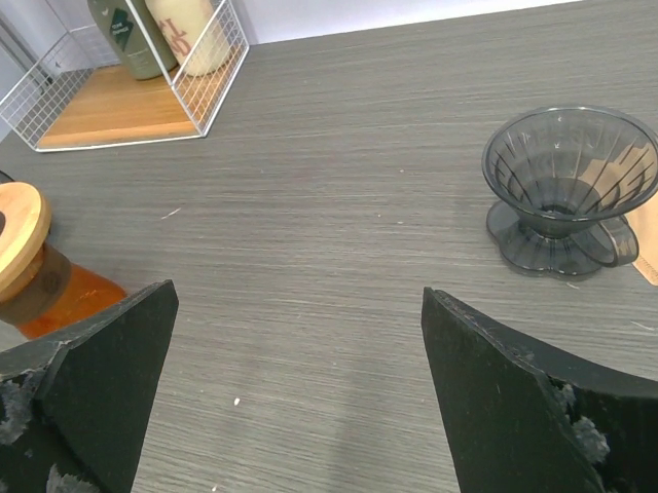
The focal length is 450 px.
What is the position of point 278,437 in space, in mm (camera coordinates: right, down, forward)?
(-38, 139, 322)

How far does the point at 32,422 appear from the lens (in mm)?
71

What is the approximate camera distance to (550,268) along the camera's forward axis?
1.099 ft

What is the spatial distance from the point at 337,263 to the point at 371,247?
1.32 inches

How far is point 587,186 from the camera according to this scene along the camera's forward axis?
34.0cm

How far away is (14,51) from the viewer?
782mm

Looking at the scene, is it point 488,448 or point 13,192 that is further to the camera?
point 13,192

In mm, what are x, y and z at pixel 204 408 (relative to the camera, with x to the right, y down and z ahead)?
(-100, 129, 349)

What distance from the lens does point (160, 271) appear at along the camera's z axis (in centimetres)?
44.7

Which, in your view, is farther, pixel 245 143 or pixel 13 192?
pixel 245 143

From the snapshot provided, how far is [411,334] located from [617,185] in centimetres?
17.6

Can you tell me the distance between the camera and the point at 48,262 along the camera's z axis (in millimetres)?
344

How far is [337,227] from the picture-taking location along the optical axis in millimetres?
423

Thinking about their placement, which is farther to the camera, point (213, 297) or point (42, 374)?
point (213, 297)

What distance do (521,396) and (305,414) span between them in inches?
10.51

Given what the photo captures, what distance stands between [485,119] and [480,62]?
9.7 cm

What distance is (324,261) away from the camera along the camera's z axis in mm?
403

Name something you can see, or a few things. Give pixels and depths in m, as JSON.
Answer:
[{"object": "dark smoked dripper", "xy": [571, 184], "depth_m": 0.348}]
